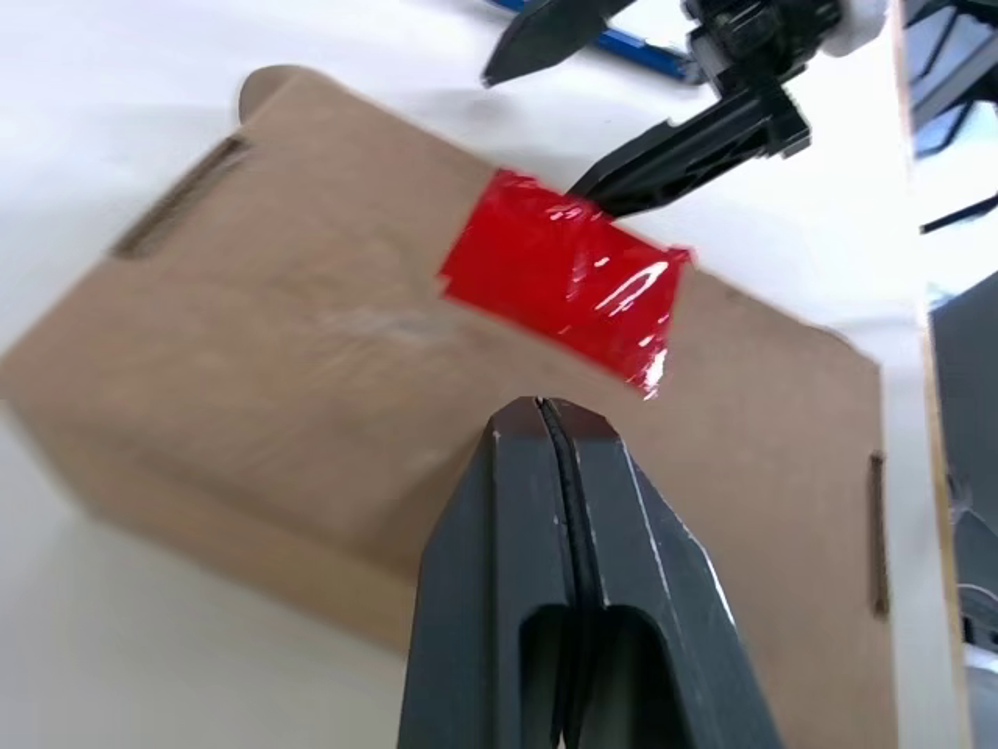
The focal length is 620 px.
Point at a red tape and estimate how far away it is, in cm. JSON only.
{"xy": [566, 286], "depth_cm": 13.1}
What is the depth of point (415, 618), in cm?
6.2
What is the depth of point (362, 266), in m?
0.117
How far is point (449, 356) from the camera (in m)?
0.112
